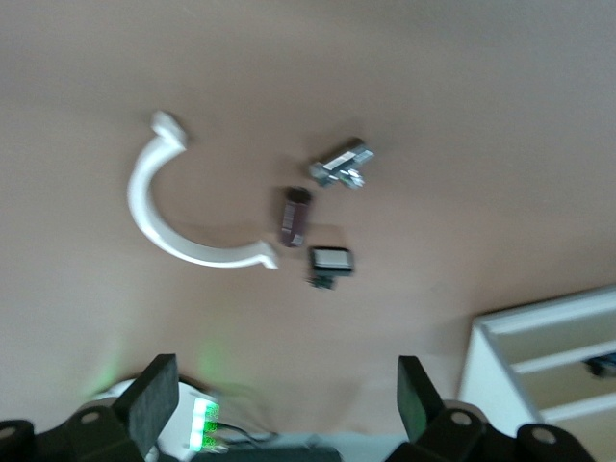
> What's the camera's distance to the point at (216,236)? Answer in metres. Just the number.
0.420
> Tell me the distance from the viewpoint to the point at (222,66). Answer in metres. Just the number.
0.302
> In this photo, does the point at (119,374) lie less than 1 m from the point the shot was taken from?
Yes
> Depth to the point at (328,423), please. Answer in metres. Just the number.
0.797
